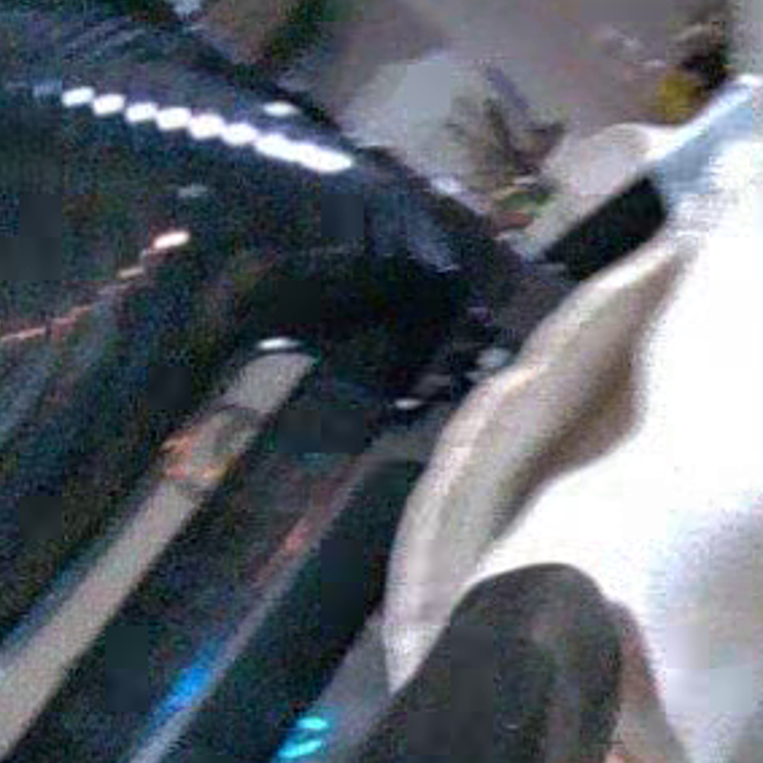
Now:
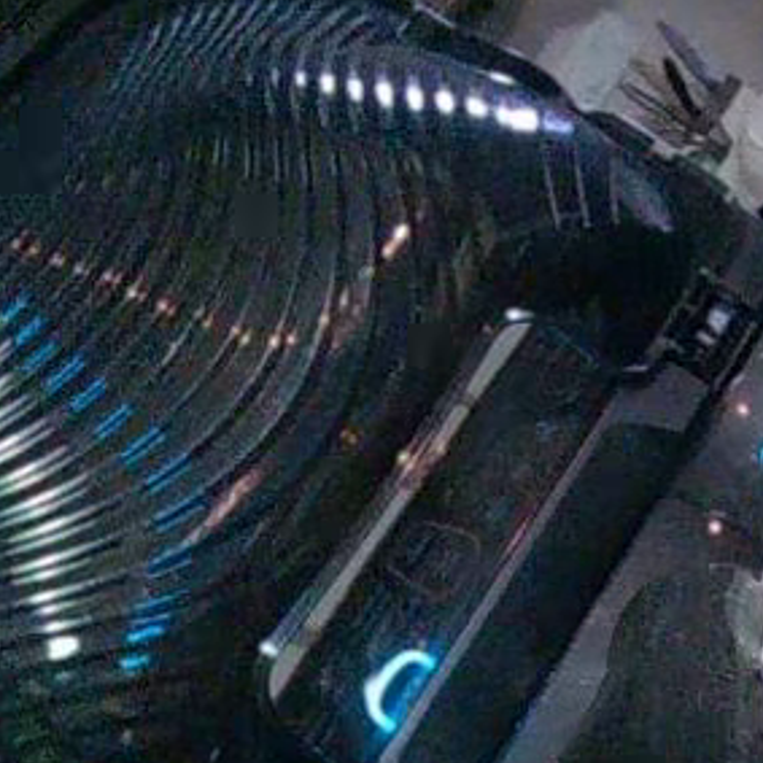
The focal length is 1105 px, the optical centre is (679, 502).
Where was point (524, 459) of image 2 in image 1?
[289, 491]
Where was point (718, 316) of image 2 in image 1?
[490, 356]
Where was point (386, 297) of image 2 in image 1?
[136, 314]
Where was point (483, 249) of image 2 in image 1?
[242, 274]
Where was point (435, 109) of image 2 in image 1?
[205, 128]
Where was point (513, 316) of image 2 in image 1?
[274, 344]
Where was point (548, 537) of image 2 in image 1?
[301, 567]
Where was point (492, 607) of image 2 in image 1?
[237, 639]
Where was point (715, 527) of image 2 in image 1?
hidden
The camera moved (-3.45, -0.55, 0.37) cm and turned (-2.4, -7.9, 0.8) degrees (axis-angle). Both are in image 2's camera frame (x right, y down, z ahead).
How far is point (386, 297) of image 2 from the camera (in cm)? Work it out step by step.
Same point in image 1: (136, 314)
Lens distortion: small
Corrected for the turn = (136, 314) rotated by (2.4, 7.9, -0.8) degrees = (308, 284)
Disparity in x = 308 - 386 = -78 px
Pixels from centre = 308 - 679 = -371 px
Depth = (focal length * move right - pixels from centre * move ahead) / disparity = (1105 * (-3.45) - (-371) * 0.37) / (-78) = (-3812.25 - (-137.27)) / (-78) = -3674.98 / (-78) = 47.1 cm
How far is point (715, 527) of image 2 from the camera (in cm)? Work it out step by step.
Same point in image 1: hidden, so can't triangulate
Estimated depth ~ 45.6 cm
